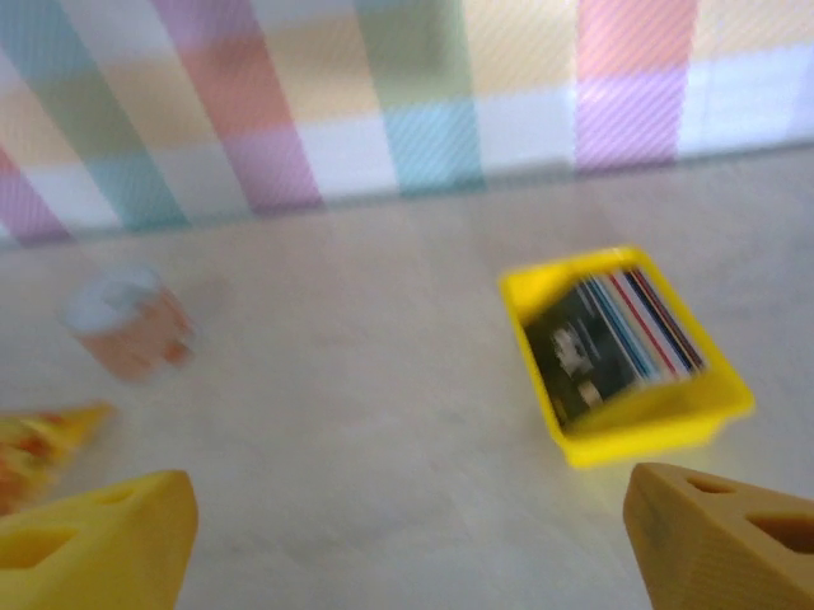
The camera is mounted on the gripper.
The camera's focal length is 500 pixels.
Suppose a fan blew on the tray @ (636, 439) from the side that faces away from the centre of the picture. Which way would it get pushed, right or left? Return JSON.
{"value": "left"}
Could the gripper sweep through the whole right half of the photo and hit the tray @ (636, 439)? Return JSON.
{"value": "yes"}
